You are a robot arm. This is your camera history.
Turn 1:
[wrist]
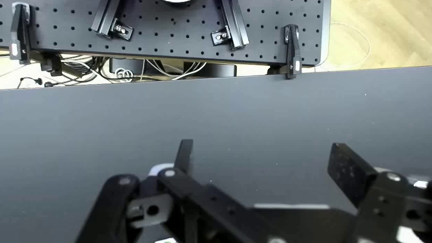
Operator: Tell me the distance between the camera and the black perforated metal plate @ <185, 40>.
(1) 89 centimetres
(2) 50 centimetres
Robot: 2
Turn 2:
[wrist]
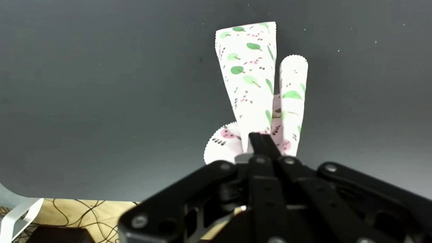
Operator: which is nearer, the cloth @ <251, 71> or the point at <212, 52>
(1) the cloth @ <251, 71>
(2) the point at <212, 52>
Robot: 1
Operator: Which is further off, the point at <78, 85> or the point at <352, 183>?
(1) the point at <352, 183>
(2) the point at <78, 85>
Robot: 2
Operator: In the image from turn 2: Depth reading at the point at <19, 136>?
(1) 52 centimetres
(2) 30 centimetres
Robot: 1
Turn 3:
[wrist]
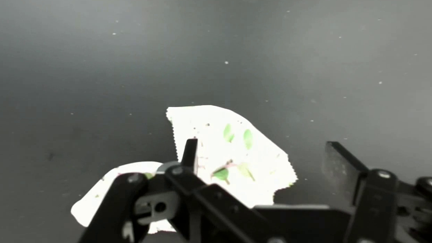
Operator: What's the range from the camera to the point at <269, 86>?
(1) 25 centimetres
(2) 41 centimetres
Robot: 1
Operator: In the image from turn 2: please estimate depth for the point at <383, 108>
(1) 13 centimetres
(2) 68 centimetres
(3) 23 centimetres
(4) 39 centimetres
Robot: 4
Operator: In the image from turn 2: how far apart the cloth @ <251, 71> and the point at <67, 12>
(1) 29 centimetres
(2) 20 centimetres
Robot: 1
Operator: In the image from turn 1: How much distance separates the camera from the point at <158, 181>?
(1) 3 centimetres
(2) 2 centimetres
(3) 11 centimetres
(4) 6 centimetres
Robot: 3
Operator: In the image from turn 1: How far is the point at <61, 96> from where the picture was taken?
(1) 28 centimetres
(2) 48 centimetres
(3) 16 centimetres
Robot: 2
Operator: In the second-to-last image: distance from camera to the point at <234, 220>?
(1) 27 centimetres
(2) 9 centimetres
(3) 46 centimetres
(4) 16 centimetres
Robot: 2
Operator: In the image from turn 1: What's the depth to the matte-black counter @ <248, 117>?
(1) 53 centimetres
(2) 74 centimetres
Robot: 1
